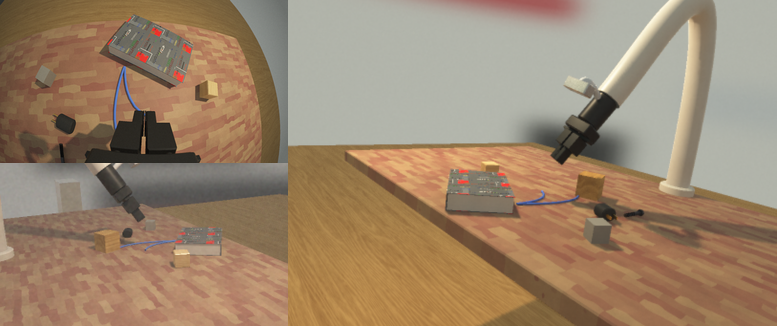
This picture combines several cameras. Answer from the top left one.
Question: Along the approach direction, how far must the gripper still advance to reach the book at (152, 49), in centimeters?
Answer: 12.0 centimeters or so.

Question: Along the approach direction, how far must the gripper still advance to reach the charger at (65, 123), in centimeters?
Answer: 1.0 centimeters or so.

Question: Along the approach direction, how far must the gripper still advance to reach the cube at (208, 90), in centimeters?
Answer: 9.8 centimeters or so.

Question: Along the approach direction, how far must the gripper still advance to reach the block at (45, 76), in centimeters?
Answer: 4.0 centimeters or so.

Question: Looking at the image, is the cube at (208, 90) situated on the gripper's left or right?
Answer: Right.

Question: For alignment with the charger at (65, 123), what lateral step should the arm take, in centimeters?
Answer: It's 14.0 centimeters to the left.

